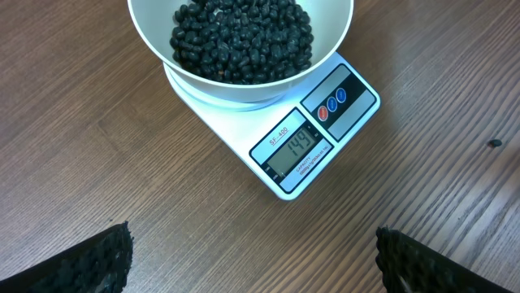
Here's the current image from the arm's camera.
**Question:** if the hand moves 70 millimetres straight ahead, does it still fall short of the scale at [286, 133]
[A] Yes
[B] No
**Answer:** [A]

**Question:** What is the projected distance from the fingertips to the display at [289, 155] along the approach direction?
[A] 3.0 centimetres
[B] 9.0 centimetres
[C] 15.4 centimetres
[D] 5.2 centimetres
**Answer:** [C]

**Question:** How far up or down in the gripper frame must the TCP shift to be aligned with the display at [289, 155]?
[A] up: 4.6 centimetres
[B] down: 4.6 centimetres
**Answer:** [B]

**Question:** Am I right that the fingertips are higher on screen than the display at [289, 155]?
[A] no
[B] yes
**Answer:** [A]

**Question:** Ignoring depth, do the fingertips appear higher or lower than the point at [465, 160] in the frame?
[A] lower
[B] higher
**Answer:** [A]

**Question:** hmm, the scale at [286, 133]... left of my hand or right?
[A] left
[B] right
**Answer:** [B]

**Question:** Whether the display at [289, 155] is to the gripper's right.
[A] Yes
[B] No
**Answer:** [A]

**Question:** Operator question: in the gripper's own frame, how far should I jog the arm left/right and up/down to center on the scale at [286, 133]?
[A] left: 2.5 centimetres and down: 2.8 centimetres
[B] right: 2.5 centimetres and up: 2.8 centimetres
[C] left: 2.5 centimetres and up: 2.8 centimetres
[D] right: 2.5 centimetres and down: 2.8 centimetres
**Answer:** [D]

